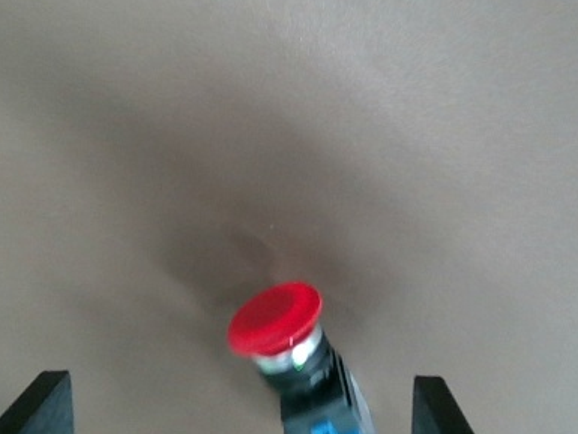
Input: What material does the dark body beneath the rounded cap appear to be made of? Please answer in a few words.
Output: Dark, hard plastic
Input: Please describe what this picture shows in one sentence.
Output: The picture shows a dark device topped with a round red push button, set against a plain greyish-beige surface with soft shadows, with two dark gripper fingers visible at the lower edge.
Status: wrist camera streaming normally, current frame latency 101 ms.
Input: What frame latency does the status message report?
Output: The status message reports a frame latency of 101 ms.
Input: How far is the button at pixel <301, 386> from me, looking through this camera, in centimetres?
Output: 22.4 centimetres
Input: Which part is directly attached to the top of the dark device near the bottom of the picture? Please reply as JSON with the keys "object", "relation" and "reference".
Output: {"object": "red cap", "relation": "on", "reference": "dark device"}
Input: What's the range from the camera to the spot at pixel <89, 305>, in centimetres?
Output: 25.1 centimetres
